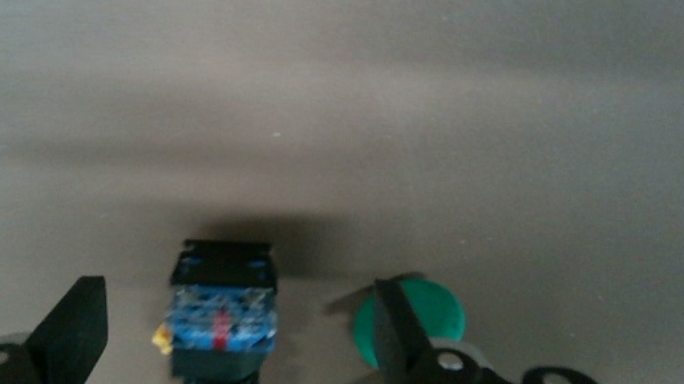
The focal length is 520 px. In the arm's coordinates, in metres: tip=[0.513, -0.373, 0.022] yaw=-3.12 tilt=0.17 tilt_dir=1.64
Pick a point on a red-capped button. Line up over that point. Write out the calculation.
Red-capped button: pixel (225, 323)
Going straight down, the gripper lands at: (240, 312)
Error right in the image ≈ -0.006 m
Error up in the image ≈ -0.004 m
Image right, in the arm's axes = (cos(yaw), sin(yaw)) = (cos(-3.12), sin(-3.12)) = (-1.000, -0.022)
Image up, in the arm's axes = (-sin(yaw), cos(yaw)) = (0.022, -1.000)
Move = error right × image right + error up × image up = -0.006 × (-1.000, -0.022) + (-0.004) × (0.022, -1.000) = (0.006, 0.004) m
New position = tip + move = (0.513, -0.373) + (0.006, 0.004) = (0.519, -0.369) m
Length of the move = √(0.006² + 0.004²) = 0.007 m
Lined up before the move (within 0.02 m)? 0.007 < 0.02, so yes
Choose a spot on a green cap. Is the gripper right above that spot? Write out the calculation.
Green cap: pixel (437, 308)
Going straight down, the gripper lands at: (240, 312)
Error right in the image ≈ 0.067 m
Error up in the image ≈ -0.006 m
Image right, in the arm's axes = (cos(yaw), sin(yaw)) = (cos(-3.12), sin(-3.12)) = (-1.000, -0.022)
Image up, in the arm's axes = (-sin(yaw), cos(yaw)) = (0.022, -1.000)
Move = error right × image right + error up × image up = 0.067 × (-1.000, -0.022) + (-0.006) × (0.022, -1.000) = (-0.067, 0.005) m
New position = tip + move = (0.513, -0.373) + (-0.067, 0.005) = (0.446, -0.368) m
Length of the move = √((-0.067)² + 0.005²) = 0.067 m
Lined up (within 0.02 m)? 0.067 ≥ 0.02, so no
